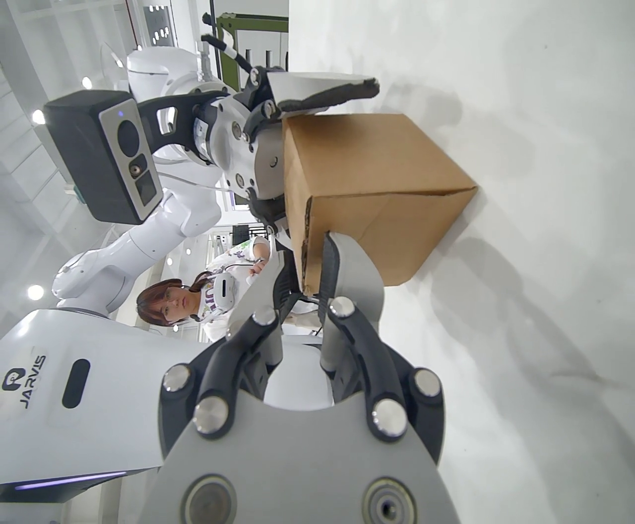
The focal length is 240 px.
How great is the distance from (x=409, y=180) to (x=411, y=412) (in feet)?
0.288

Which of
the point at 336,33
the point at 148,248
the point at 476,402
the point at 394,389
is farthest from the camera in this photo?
the point at 148,248

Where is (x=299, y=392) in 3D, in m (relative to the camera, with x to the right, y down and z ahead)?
(-0.027, 0.293, 0.467)

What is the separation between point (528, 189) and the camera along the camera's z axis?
0.084 meters

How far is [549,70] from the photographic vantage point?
0.231 ft

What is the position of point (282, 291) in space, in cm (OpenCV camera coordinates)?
(-1.5, 2.0, 11.1)

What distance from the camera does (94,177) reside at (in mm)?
119

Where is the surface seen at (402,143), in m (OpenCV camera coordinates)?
(0.047, -0.055, 0.122)

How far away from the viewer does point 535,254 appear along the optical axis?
8.5 cm

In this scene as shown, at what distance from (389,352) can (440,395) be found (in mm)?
19

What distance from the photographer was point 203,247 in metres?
5.641

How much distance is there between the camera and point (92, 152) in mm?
109

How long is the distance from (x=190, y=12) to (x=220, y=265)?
6722 mm

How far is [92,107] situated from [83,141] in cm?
1.8

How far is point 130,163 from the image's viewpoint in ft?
0.410

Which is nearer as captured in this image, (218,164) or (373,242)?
(373,242)

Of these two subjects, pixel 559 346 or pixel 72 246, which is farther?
pixel 72 246

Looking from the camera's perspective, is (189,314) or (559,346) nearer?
(559,346)

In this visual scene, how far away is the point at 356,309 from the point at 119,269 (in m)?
0.590

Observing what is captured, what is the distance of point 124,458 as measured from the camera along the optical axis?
0.318 metres

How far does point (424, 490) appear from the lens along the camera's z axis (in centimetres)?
4.5

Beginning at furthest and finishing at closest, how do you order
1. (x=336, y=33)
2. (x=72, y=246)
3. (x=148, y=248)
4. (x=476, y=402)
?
(x=72, y=246) > (x=148, y=248) > (x=336, y=33) > (x=476, y=402)

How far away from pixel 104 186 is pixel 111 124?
34mm
